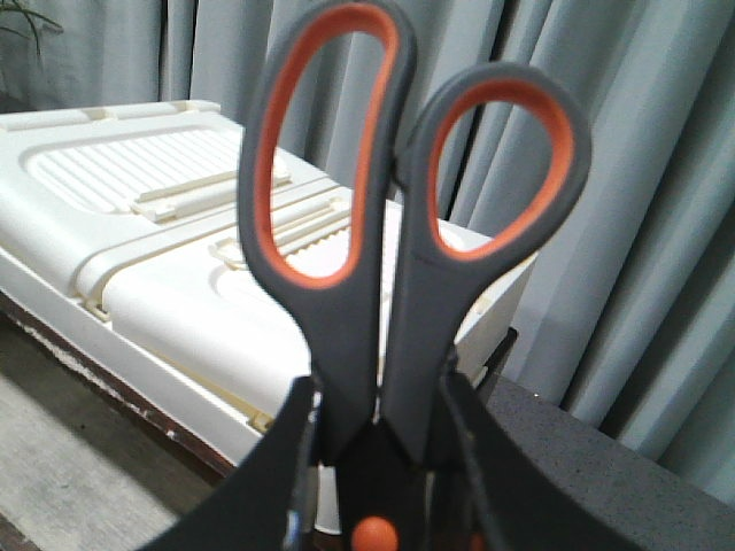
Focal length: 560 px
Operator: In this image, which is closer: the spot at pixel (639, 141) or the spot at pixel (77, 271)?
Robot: The spot at pixel (77, 271).
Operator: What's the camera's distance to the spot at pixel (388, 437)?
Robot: Approximately 110 millimeters.
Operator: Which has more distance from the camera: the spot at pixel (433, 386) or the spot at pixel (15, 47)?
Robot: The spot at pixel (15, 47).
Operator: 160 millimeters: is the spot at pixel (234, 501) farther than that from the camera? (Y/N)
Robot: N.
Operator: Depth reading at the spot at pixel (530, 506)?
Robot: Approximately 69 millimeters.
